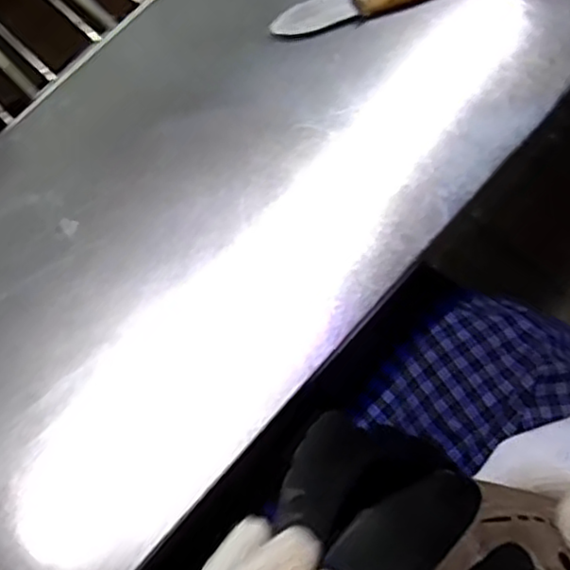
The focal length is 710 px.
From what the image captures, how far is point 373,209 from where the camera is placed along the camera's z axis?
1.323 feet

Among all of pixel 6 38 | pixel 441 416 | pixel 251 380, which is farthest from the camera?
pixel 6 38

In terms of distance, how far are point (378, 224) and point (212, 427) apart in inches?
5.64

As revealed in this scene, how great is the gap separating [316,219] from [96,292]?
131 millimetres

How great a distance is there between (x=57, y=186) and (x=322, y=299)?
169 mm

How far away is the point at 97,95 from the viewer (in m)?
0.412

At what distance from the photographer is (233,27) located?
1.401ft

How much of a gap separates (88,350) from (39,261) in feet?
0.195

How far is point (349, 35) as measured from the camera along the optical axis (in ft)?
1.394

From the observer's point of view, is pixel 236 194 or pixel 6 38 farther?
pixel 6 38

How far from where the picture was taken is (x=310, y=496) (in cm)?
28.8

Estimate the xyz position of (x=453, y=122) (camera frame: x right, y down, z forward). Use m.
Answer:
(0.099, -0.096, 0.412)

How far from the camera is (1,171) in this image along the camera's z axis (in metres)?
0.413

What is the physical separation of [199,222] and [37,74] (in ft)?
1.638

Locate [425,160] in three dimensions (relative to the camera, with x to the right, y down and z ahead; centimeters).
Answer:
(8.1, -7.3, 41.0)

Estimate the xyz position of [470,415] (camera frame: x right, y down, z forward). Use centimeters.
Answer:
(12.8, 8.9, 50.9)

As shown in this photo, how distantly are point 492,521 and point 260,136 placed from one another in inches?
9.29

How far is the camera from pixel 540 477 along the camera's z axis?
34.9 cm

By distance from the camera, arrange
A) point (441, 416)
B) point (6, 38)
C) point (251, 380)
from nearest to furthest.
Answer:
point (251, 380), point (441, 416), point (6, 38)

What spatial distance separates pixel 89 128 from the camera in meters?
0.412

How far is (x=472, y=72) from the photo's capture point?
41.7 centimetres
